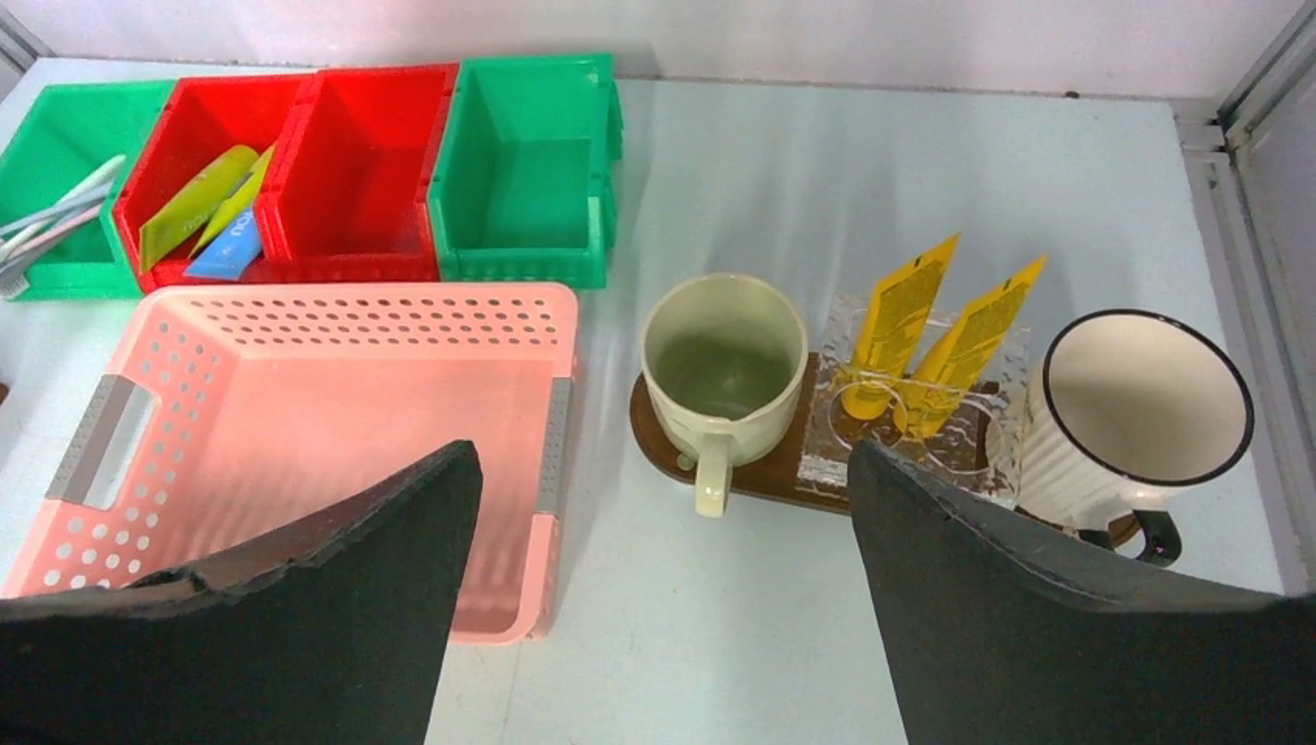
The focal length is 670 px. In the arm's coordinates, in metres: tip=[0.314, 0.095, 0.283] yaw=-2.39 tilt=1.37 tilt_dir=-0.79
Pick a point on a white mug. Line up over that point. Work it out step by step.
White mug: pixel (723, 357)
Going straight down, the gripper lands at: (725, 621)
Gap right in the image ≈ 0.006 m
Gap up in the image ≈ 0.153 m
Image right, in the arm's axes = (cos(yaw), sin(yaw)) = (cos(-2.39), sin(-2.39)) = (-0.731, -0.683)
Image up, in the arm's axes = (-sin(yaw), cos(yaw)) = (0.683, -0.731)
Move = gap right × image right + gap up × image up = 0.006 × (-0.731, -0.683) + 0.153 × (0.683, -0.731) = (0.100, -0.116) m
New position = tip + move = (0.314, 0.095) + (0.100, -0.116) = (0.414, -0.021) m
Length of the move = √(0.100² + (-0.116)²) = 0.153 m
Lined up before the move (within 0.02 m)? 0.153 ≥ 0.02, so no
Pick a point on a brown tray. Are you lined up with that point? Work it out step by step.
Brown tray: pixel (765, 480)
Going straight down, the gripper lands at: (725, 621)
Gap right in the image ≈ 0.028 m
Gap up in the image ≈ 0.077 m
Image right, in the arm's axes = (cos(yaw), sin(yaw)) = (cos(-2.39), sin(-2.39)) = (-0.731, -0.683)
Image up, in the arm's axes = (-sin(yaw), cos(yaw)) = (0.683, -0.731)
Move = gap right × image right + gap up × image up = 0.028 × (-0.731, -0.683) + 0.077 × (0.683, -0.731) = (0.032, -0.075) m
New position = tip + move = (0.314, 0.095) + (0.032, -0.075) = (0.346, 0.020) m
Length of the move = √(0.032² + (-0.075)²) = 0.082 m
Lined up (within 0.02 m)? 0.082 ≥ 0.02, so no
